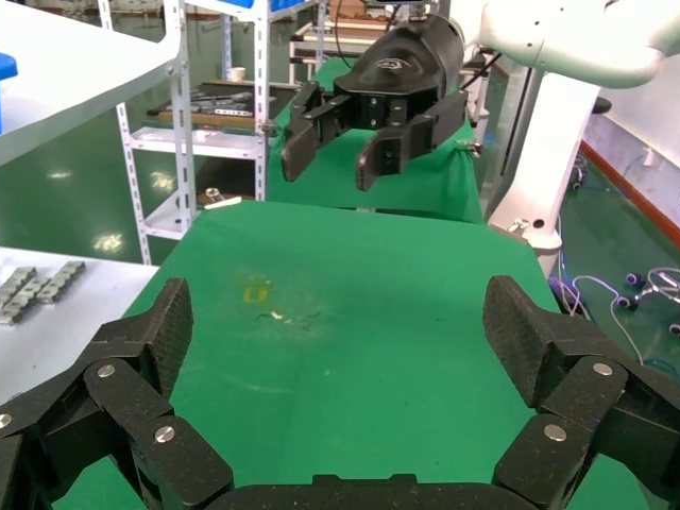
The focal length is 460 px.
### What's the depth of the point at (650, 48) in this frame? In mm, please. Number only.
499

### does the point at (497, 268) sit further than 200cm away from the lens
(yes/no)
no

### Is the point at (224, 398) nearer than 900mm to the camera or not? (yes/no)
yes

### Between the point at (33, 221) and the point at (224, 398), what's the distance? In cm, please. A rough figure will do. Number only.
201

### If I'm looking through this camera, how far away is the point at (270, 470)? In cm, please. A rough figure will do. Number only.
42

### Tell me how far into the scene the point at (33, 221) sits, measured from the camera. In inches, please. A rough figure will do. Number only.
79

